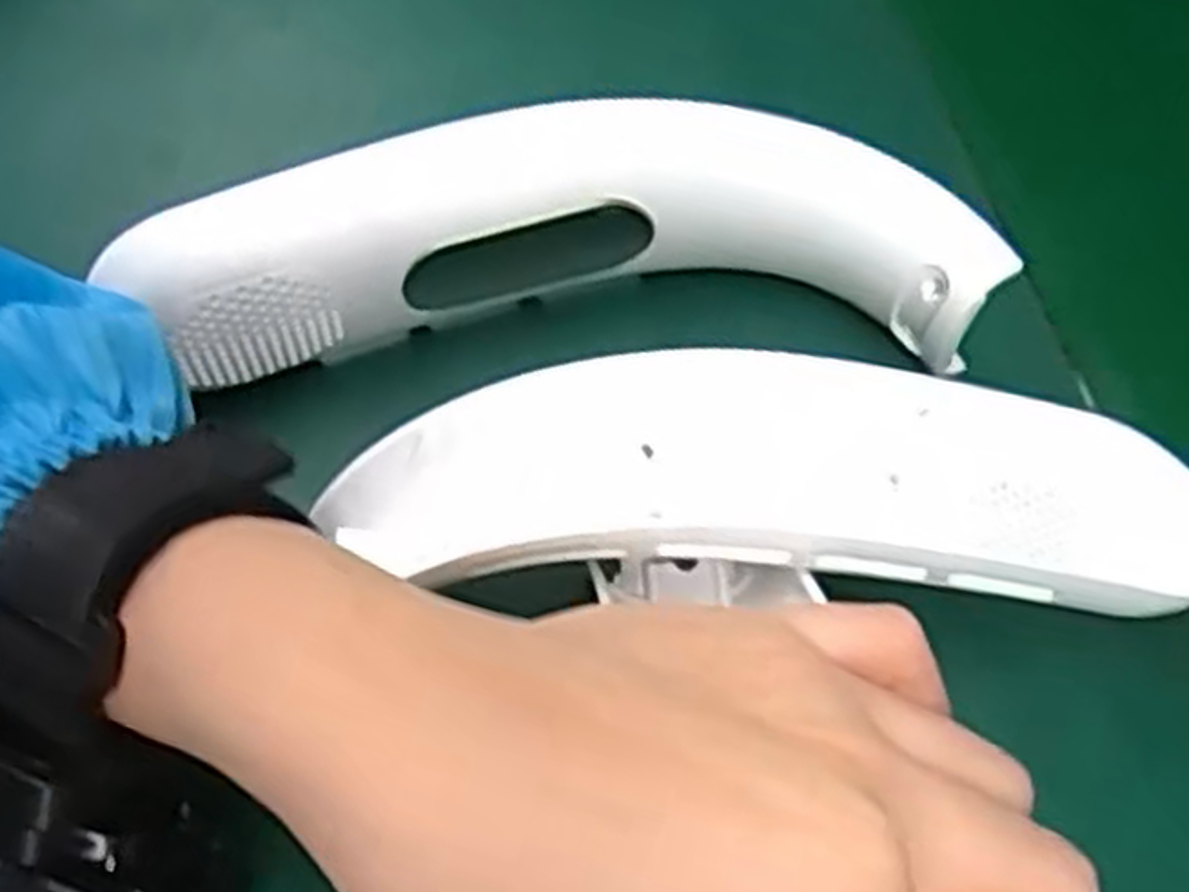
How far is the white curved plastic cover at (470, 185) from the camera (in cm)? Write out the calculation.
Edge pixels: (90, 267), (1016, 249)
Actual span ≈ 21.5 cm
Span in pixels = √((1016 − 90)² + (267 − 249)²) = 926 px
Focal length ≈ 1280 px
Distance = focal length × actual span / span in pixels = 1280 × 21.5 / 926 = 29.7 cm
